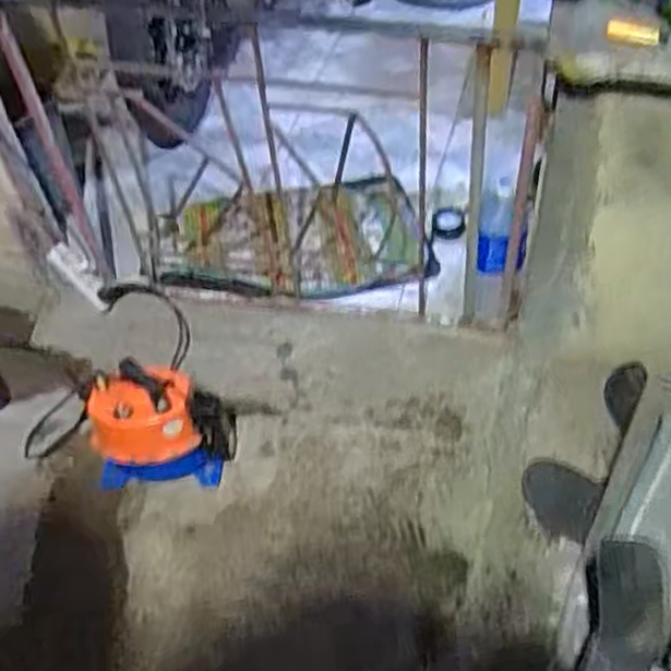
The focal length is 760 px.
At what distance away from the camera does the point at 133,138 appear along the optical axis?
6.675 ft

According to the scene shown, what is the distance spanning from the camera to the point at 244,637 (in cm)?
122.0

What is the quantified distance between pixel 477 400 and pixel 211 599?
596 mm

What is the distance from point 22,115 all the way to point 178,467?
0.675 meters

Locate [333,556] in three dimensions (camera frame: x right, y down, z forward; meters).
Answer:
(-0.004, 0.381, 1.293)

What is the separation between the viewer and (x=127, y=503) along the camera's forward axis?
1.368m

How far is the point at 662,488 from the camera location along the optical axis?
2.845 ft

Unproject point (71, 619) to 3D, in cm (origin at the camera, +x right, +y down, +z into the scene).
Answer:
(-42.5, 46.3, 126.5)

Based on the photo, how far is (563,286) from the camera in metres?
1.340

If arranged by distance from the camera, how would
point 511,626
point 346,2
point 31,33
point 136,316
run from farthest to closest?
point 346,2 → point 31,33 → point 136,316 → point 511,626

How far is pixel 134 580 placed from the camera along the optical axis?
4.242ft

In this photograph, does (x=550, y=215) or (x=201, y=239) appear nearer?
(x=550, y=215)

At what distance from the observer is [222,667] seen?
3.912ft

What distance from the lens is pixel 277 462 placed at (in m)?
1.436

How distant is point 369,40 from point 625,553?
179.5 cm

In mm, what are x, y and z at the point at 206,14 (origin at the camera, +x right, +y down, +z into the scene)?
(-296, -762, 2022)

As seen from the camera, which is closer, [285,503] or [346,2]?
[285,503]

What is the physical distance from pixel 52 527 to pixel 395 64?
1.594 meters

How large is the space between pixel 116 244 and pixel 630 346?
1035 millimetres

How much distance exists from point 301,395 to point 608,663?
0.861 m

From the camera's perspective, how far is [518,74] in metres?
2.100

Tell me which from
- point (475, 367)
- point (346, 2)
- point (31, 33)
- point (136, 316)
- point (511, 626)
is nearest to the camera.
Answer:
point (511, 626)

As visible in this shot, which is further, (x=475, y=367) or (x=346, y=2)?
(x=346, y=2)
